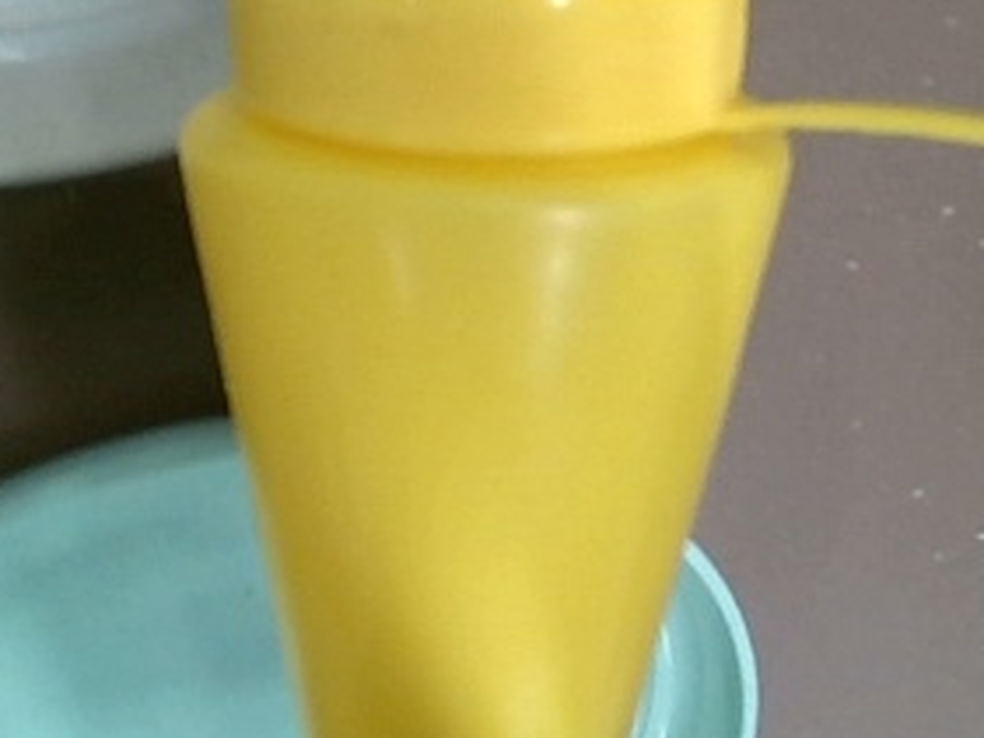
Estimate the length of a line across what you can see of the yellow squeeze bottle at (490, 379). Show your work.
Physical size ≈ 4.3 cm
Edges: (216, 309), (714, 436)
Apparent size = sqrt((714 - 216)^2 + (436 - 309)^2) = 514 px
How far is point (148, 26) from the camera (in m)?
0.174
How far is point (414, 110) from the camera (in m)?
0.095
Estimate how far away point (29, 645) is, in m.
0.233
